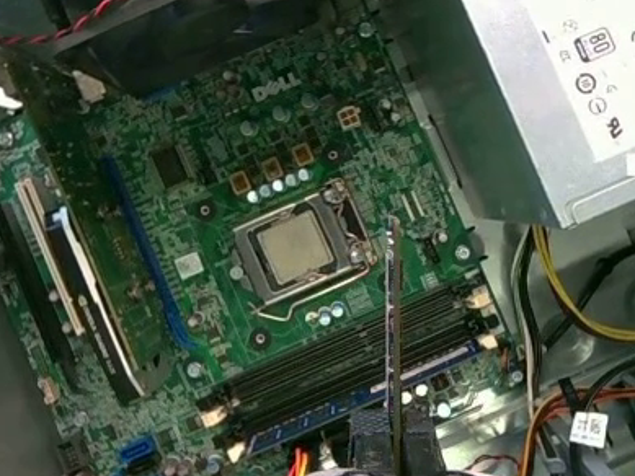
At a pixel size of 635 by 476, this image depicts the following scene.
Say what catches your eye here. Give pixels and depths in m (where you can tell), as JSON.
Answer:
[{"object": "fan", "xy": [186, 17], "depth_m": 0.234}, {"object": "socket", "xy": [301, 251], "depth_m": 0.346}, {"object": "supply", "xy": [568, 33], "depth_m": 0.201}, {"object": "ram", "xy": [390, 325]}]

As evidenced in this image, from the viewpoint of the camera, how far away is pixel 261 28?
0.274m

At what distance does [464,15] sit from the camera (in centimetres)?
20.8

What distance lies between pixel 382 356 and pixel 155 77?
181 mm

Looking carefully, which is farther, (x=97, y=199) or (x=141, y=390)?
(x=97, y=199)

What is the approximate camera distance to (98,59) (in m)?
0.232

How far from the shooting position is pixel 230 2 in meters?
0.236

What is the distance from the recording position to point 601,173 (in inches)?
8.00

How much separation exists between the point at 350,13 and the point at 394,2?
1.63 inches

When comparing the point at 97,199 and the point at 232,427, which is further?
the point at 232,427

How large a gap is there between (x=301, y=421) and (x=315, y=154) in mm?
139

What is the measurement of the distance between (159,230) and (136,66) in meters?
0.119

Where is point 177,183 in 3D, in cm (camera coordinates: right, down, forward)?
(-7.5, -3.0, 35.1)

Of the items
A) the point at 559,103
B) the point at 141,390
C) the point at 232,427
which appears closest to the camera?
the point at 559,103

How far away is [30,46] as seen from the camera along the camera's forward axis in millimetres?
222

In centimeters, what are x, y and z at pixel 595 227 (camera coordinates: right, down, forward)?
(15.4, -0.6, 35.2)

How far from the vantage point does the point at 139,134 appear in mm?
352

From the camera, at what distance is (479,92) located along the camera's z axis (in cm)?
23.2
